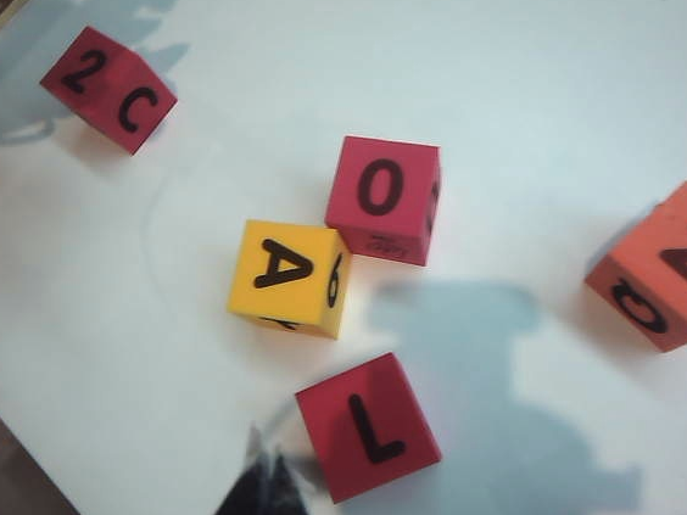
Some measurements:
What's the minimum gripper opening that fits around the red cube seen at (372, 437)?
2.0 inches
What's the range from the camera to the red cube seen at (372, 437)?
9.7 inches
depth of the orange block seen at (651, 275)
9.5 inches
